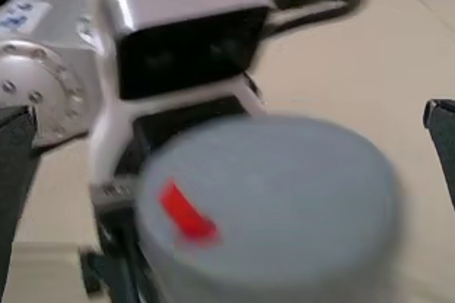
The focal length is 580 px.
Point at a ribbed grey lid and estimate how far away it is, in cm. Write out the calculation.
Location: (295, 194)
Edges: (137, 204), (398, 204)
Span in pixels = 398 - 137 = 261 px
Real span ~ 4.3 cm
Distance = focal length * real span / span in pixels = 580 * 4.3 / 261 = 9.6 cm
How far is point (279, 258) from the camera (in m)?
0.084
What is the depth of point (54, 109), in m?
0.233
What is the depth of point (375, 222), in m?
0.088
